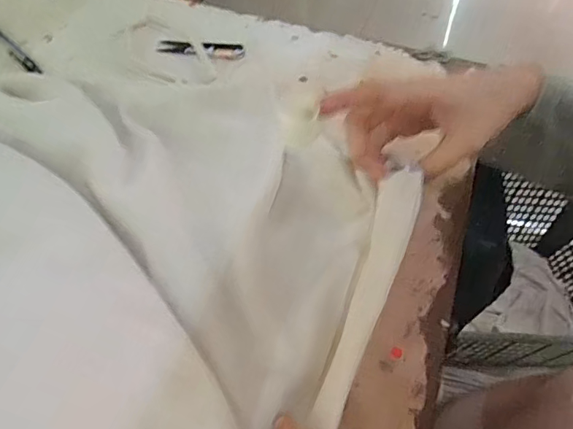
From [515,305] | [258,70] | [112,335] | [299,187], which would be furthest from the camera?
[515,305]

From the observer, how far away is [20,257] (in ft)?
0.967

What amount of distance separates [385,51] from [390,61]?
1.4 cm

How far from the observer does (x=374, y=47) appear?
504 mm

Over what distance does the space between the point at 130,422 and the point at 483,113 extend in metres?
0.296

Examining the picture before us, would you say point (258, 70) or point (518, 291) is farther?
point (518, 291)

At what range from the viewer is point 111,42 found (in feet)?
1.669

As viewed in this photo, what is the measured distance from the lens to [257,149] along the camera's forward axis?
0.395m

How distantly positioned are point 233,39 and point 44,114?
0.227 meters

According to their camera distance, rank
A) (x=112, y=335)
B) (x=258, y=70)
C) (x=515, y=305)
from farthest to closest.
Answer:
1. (x=515, y=305)
2. (x=258, y=70)
3. (x=112, y=335)

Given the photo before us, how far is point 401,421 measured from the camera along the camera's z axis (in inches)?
11.37

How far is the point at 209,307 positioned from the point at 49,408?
0.378 ft

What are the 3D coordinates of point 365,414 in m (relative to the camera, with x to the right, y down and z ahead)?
(0.053, 0.134, 0.290)

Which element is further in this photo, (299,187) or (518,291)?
(518,291)

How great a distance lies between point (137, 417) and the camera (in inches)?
10.12

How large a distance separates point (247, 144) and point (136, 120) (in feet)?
0.377

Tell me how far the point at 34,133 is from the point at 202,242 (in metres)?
0.194

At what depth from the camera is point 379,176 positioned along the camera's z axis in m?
0.296

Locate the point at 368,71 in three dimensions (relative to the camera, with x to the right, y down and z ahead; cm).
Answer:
(9.2, -16.2, 49.3)

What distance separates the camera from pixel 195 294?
31.9cm

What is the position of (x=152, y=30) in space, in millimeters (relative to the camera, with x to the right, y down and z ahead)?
(-164, -226, 523)

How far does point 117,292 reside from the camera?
0.935 ft
